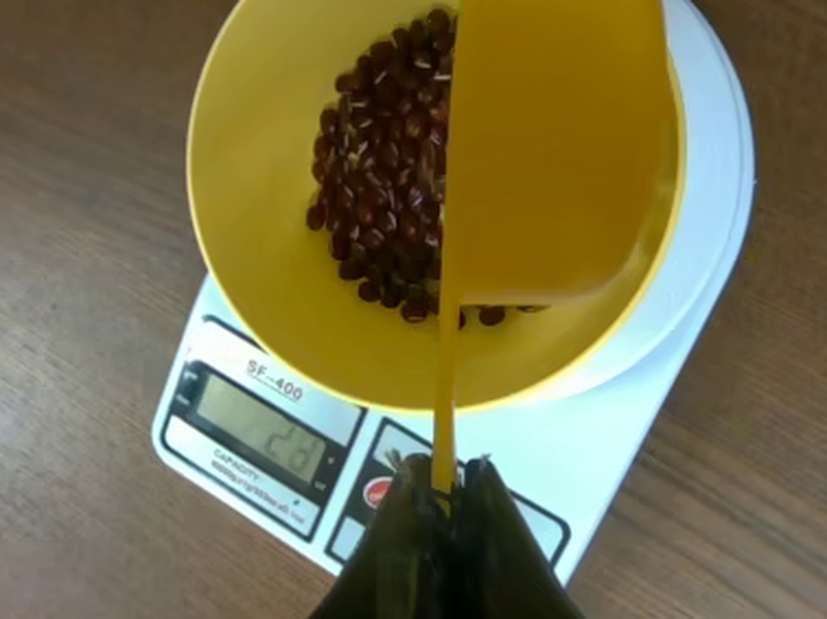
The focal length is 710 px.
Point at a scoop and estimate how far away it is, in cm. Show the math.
Location: (563, 90)
Edges: (447, 201), (643, 217)
Span in pixels = sqrt((643 - 447)^2 + (217 - 201)^2) = 197 px
Actual span: about 2.8 cm
Distance from the camera = focal length * actual span / span in pixels = 710 * 2.8 / 197 = 10.1 cm
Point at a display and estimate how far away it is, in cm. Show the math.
Location: (268, 431)
Edges: (204, 394), (318, 463)
Span in pixels = sqrt((318 - 204)^2 + (463 - 394)^2) = 133 px
Actual span: about 4.8 cm
Distance from the camera = focal length * actual span / span in pixels = 710 * 4.8 / 133 = 25.6 cm
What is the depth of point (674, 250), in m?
0.191
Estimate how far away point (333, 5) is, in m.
0.189
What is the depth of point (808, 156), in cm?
22.0
